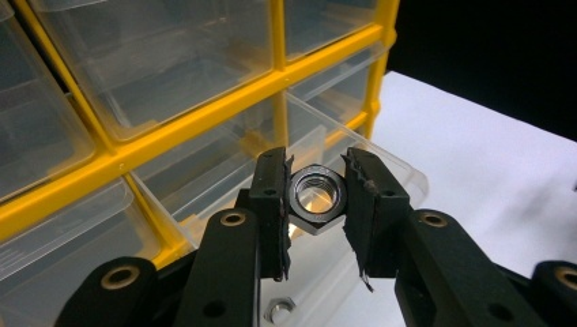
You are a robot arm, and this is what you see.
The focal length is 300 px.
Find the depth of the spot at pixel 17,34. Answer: The camera is 10.9 cm from the spot at pixel 17,34.
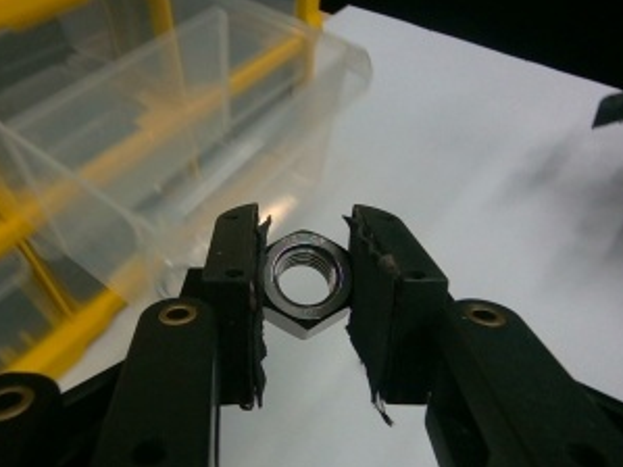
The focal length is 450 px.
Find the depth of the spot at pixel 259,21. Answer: The camera is 19.8 cm from the spot at pixel 259,21.
